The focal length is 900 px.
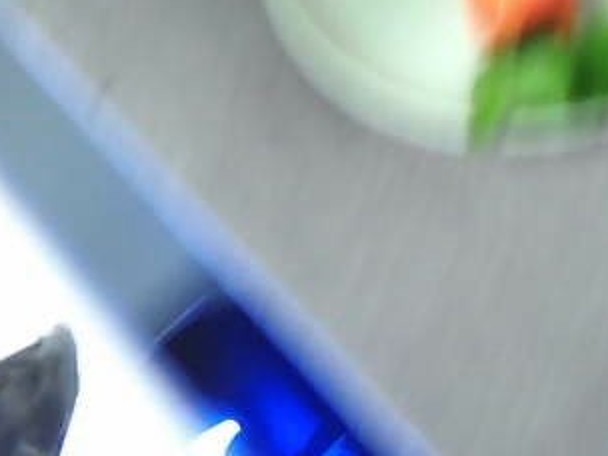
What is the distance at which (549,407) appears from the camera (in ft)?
0.977

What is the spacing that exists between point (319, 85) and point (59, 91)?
111mm

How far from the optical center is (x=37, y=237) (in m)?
0.367

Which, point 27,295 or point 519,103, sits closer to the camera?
point 519,103

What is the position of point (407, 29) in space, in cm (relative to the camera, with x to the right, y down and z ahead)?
(3.9, -7.7, 34.1)

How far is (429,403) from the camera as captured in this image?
309 mm

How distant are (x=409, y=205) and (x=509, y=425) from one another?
0.085 m

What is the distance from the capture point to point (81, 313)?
35.4 cm

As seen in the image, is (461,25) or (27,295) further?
(27,295)

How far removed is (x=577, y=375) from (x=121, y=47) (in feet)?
0.727

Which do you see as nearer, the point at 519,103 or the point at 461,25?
the point at 519,103

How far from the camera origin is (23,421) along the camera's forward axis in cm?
11.5

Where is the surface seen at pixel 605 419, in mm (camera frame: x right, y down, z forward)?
(99, 63, 292)

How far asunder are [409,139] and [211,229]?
83 millimetres

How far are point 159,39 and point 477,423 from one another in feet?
0.648

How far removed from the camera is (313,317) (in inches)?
12.91

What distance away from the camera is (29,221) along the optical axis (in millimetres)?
370

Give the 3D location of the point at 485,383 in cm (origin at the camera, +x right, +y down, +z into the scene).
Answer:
(6.2, 5.3, 30.5)

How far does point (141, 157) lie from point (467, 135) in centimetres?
13.0

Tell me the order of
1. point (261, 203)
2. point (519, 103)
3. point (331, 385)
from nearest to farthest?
point (519, 103), point (331, 385), point (261, 203)

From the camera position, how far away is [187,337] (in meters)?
0.340

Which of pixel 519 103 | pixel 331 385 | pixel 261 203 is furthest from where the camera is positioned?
pixel 261 203

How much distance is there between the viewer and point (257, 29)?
0.362 metres
